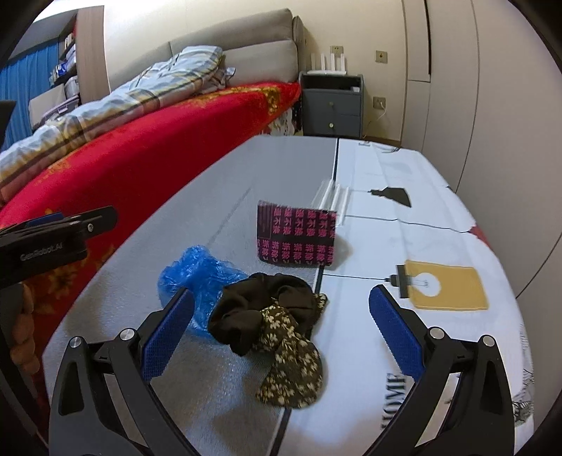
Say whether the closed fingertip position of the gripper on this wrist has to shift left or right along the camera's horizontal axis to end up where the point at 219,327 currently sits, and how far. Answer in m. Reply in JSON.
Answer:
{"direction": "left", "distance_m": 0.038}

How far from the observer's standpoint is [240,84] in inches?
38.64

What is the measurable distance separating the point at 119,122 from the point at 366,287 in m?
0.740

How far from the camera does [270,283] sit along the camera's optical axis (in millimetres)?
152

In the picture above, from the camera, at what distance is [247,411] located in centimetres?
10.6

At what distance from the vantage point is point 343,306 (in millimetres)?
167

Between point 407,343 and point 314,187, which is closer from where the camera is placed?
point 407,343

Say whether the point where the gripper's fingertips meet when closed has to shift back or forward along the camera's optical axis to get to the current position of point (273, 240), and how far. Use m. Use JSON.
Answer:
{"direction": "forward", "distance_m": 0.074}

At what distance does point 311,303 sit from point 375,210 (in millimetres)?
171

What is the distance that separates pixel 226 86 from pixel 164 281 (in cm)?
121.9

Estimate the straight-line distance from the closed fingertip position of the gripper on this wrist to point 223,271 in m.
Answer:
0.080

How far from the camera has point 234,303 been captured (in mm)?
131

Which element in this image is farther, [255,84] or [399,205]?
[255,84]

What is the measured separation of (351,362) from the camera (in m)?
0.128

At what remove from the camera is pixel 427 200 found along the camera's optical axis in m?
0.279

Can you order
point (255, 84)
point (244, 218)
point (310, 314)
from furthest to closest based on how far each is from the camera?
point (255, 84) → point (244, 218) → point (310, 314)

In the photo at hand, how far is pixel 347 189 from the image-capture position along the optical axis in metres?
0.300

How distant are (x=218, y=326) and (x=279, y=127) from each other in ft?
2.627

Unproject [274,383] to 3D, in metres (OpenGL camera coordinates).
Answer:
(-0.005, -0.104, -0.120)

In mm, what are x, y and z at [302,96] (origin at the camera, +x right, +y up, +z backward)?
(110, 698, -971)

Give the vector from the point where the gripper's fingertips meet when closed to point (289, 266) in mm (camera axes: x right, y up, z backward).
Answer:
(7, 2, -77)

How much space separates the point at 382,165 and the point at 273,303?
354mm

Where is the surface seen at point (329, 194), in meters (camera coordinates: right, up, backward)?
(0.069, 0.051, -0.296)

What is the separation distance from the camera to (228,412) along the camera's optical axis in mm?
104

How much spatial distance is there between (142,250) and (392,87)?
154.9cm

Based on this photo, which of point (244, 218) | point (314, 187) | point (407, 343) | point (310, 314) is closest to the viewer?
point (407, 343)
